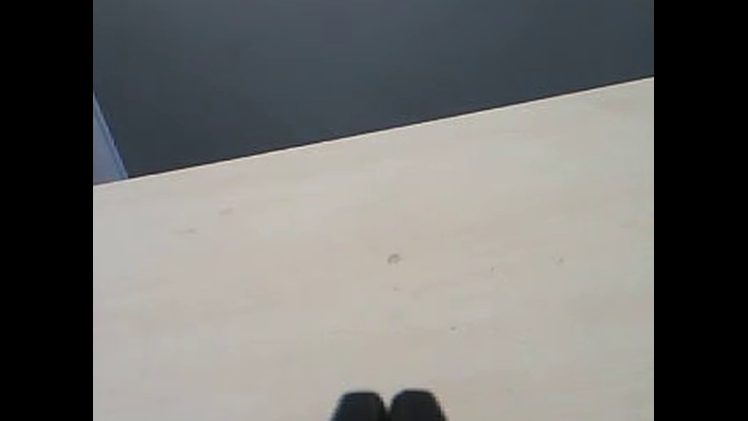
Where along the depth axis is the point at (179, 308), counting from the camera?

21.0 inches.

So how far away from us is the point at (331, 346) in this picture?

18.4 inches.

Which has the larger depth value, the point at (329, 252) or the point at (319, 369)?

The point at (329, 252).

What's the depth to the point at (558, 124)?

25.9 inches.

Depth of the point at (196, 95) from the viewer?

42.2 inches.

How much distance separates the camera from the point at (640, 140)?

24.0 inches.

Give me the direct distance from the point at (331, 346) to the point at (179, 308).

4.7 inches.

